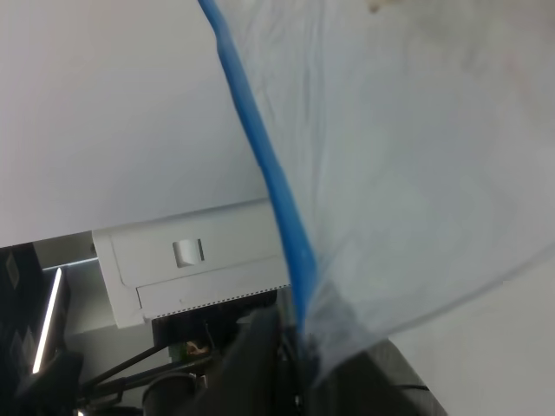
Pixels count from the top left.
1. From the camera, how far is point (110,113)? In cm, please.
70.5 cm
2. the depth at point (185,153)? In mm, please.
757 mm
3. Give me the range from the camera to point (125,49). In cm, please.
66.9 cm
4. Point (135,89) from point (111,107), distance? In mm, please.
41 mm
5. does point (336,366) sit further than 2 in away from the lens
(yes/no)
Yes
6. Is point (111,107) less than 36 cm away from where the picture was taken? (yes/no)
No
